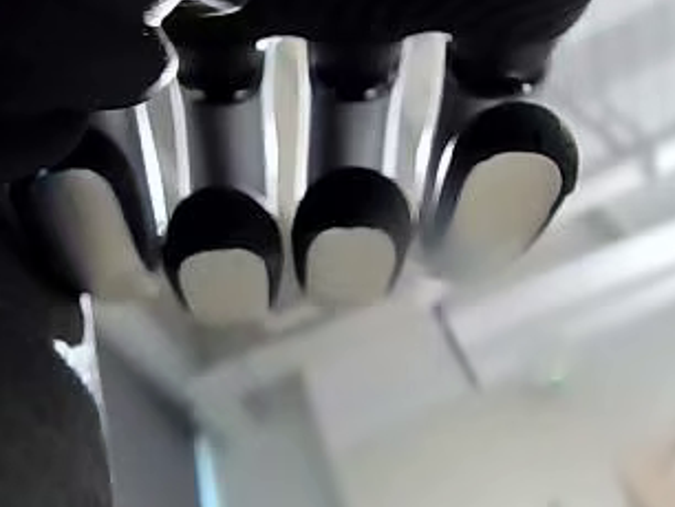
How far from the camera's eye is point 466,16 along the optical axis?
0.088 m

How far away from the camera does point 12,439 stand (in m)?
0.069

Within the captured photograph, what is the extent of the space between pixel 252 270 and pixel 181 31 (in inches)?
1.51

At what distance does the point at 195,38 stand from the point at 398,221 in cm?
4.3

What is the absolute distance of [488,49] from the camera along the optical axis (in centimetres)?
9.5

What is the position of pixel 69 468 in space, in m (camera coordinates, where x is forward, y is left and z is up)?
(0.079, 0.034, -0.027)

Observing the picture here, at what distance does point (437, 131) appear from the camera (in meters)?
0.107

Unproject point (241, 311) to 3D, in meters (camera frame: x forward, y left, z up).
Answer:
(0.116, 0.017, -0.010)

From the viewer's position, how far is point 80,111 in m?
0.068

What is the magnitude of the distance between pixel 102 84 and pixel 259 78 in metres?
0.046

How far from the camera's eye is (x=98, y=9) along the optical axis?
60 mm

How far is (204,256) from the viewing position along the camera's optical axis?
10.6 cm

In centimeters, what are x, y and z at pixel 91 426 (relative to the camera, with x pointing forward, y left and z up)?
(9.0, 3.5, -2.5)

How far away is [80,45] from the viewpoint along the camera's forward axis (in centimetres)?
6.1

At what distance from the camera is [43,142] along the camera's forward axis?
69mm

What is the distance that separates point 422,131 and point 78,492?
0.261 feet

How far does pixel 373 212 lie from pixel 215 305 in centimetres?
3.1
